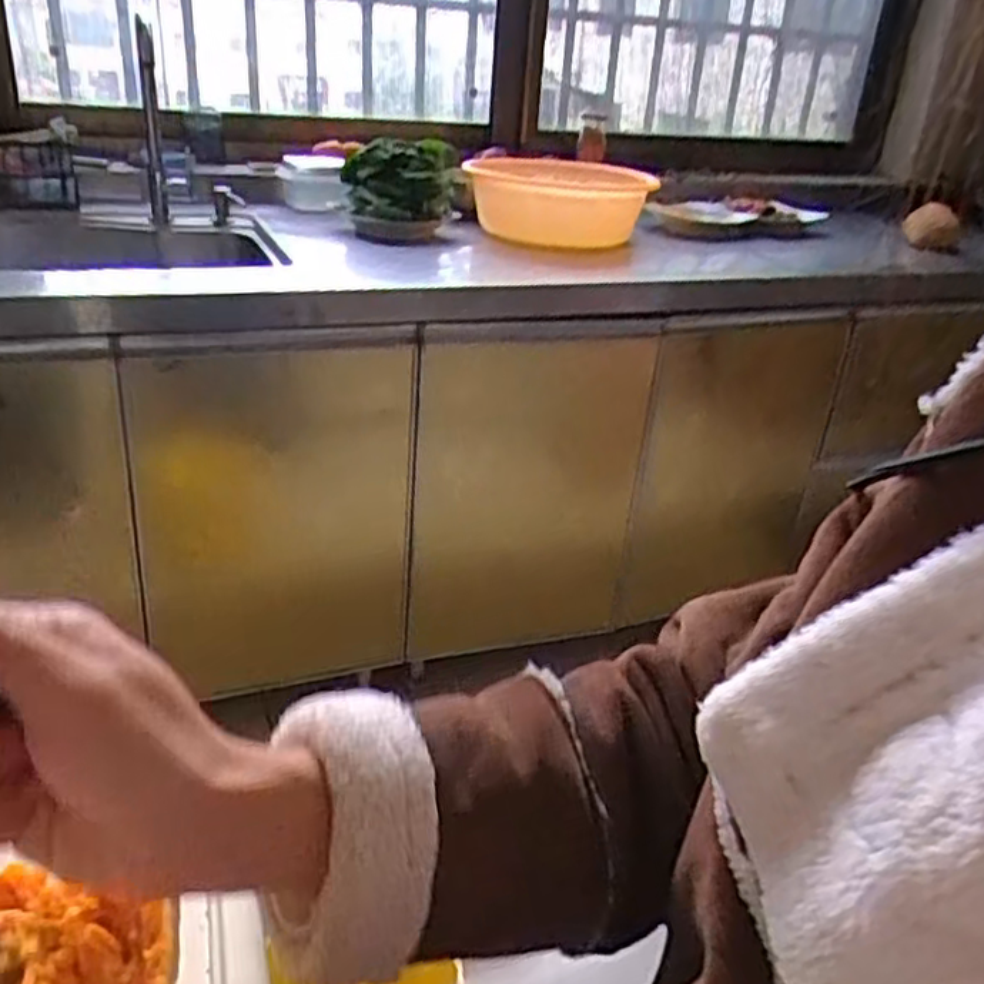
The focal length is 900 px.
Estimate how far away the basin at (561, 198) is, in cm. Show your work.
Endpoints: (462, 170), (659, 188)
Actual size ~ 33.6 cm
Size in pixels = sqrt((659 - 462)**2 + (188 - 170)**2) = 198 px
Distance = focal length * actual size / size in pixels = 900 * 33.6 / 198 = 152.7 cm
